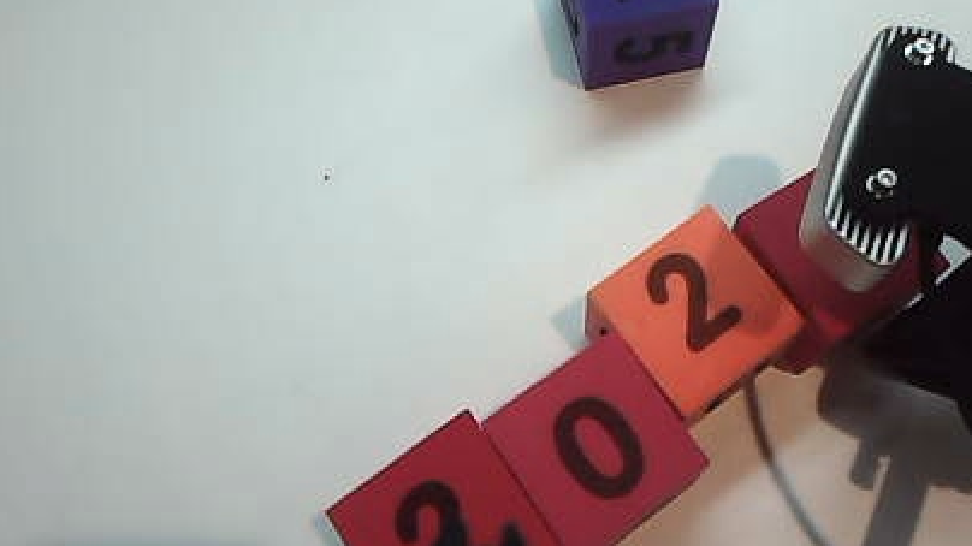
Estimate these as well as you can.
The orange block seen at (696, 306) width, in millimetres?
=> 49 millimetres
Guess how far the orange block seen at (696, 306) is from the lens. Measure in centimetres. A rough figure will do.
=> 35 centimetres
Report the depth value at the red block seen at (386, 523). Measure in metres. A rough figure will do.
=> 0.32 metres
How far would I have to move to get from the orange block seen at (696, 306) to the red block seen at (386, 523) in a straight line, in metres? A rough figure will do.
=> 0.11 metres
